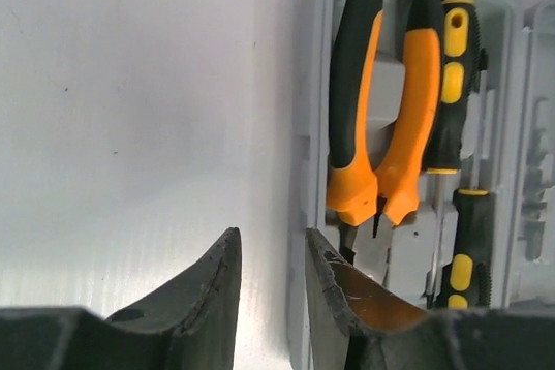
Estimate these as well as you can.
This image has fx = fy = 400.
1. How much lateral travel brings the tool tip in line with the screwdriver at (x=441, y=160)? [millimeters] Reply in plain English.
The left/right displacement of the screwdriver at (x=441, y=160) relative to the tool tip is 84 millimeters to the right.
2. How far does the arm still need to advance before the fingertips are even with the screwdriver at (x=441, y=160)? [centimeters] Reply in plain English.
The axial distance from the jaws to the screwdriver at (x=441, y=160) is 5.7 centimeters.
